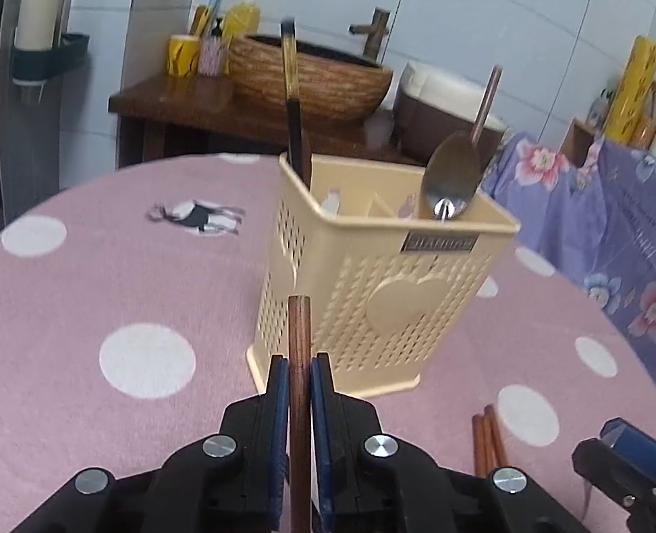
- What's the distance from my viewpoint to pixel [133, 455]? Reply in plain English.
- It's 209 mm away.
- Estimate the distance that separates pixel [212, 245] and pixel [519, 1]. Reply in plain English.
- Roughly 1199 mm.
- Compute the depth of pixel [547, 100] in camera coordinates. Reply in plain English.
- Close to 1152 mm.
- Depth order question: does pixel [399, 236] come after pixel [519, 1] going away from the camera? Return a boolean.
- false
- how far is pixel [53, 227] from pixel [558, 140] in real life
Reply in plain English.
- Best guess: 1445 mm.
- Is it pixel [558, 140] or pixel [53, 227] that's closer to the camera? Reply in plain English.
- Closer: pixel [53, 227]
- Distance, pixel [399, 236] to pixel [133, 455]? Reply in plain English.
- 196 mm or so.
